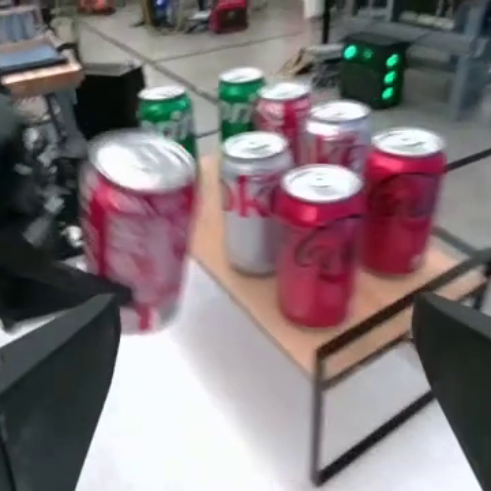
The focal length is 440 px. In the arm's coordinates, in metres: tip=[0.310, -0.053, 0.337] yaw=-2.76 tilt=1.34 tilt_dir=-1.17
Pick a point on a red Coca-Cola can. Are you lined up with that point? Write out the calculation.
Red Coca-Cola can: pixel (139, 176)
Spot straight below the gripper: below the picture
Gap right in the picture ~ -0.056 m
Gap up in the picture ~ 0.124 m
Picture right, in the arm's axes = (cos(yaw), sin(yaw)) = (cos(-2.76), sin(-2.76)) = (-0.928, -0.372)
Picture up, in the arm's axes = (-sin(yaw), cos(yaw)) = (0.372, -0.928)
Move = gap right * picture right + gap up * picture up = -0.056 * (-0.928, -0.372) + 0.124 * (0.372, -0.928) = (0.098, -0.094) m
Goal = tip + move = (0.310, -0.053) + (0.098, -0.094) = (0.408, -0.147) m
Distance to move = sqrt(0.098**2 + (-0.094)**2) = 0.136 m
Lined up (within 0.02 m)? 0.136 >= 0.02, so no
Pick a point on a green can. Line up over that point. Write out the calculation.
Green can: pixel (164, 101)
Spot straight below the gripper: below the picture
Gap right in the picture ~ -0.090 m
Gap up in the picture ~ 0.435 m
Picture right, in the arm's axes = (cos(yaw), sin(yaw)) = (cos(-2.76), sin(-2.76)) = (-0.928, -0.372)
Picture up, in the arm's axes = (-sin(yaw), cos(yaw)) = (0.372, -0.928)
Move = gap right * picture right + gap up * picture up = -0.090 * (-0.928, -0.372) + 0.435 * (0.372, -0.928) = (0.245, -0.370) m
Goal = tip + move = (0.310, -0.053) + (0.245, -0.370) = (0.555, -0.423) m
Distance to move = sqrt(0.245**2 + (-0.370)**2) = 0.444 m
Lined up before moving (within 0.02 m)? 0.444 >= 0.02, so no
